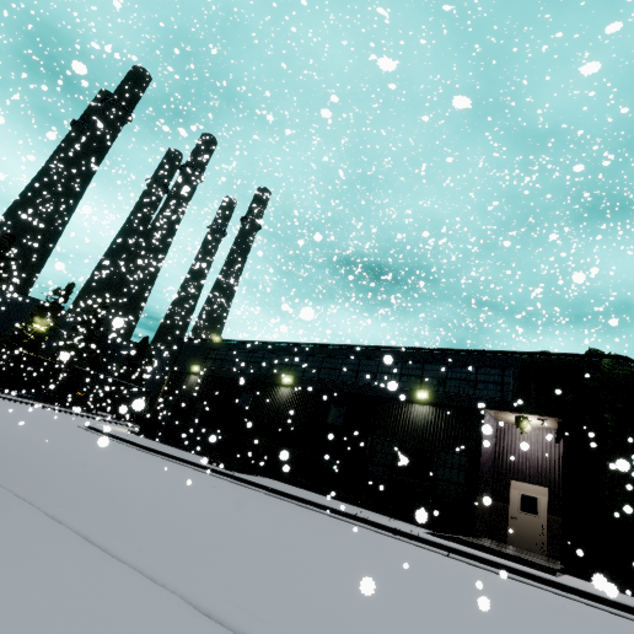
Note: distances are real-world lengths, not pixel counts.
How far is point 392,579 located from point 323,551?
1650mm

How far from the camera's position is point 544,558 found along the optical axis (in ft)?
47.8

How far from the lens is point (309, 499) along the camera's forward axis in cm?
1615

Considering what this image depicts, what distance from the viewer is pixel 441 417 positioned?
59.5 feet

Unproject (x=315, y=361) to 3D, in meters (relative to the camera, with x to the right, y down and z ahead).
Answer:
(0.00, 2.73, 24.37)

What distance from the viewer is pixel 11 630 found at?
8.77ft

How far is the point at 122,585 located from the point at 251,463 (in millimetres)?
21033

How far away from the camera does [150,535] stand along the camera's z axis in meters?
6.67

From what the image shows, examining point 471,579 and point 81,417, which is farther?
point 81,417

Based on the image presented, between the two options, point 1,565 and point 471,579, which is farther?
point 471,579

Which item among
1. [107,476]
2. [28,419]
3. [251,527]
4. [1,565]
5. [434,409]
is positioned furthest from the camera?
[28,419]

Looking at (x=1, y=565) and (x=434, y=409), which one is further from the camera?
(x=434, y=409)

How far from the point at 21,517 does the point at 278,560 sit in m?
3.90

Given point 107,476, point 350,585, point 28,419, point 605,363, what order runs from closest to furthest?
point 350,585 → point 107,476 → point 605,363 → point 28,419

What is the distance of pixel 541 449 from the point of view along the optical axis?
16.9 metres

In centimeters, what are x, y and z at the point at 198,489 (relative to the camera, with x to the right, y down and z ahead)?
(-369, 546, 1320)

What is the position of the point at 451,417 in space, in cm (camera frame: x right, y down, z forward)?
(622, 457, 1785)

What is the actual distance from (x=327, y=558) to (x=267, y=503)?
6.60 meters

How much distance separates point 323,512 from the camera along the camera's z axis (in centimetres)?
1516

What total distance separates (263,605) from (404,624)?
1.99 metres

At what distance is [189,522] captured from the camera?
27.0 ft

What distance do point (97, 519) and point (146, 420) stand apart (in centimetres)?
2669

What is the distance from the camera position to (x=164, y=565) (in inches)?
172
